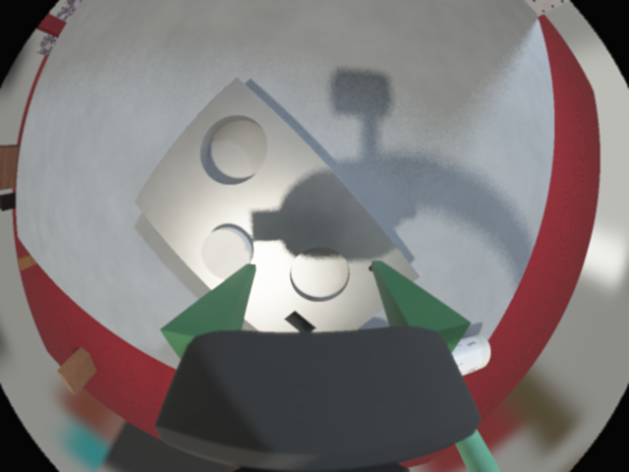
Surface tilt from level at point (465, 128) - 0°
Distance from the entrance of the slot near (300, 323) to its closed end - 2 cm
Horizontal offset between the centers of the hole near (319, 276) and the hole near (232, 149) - 11 cm
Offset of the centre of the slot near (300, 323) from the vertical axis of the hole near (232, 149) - 15 cm
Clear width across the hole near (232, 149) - 5 cm
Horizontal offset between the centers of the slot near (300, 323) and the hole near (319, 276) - 5 cm
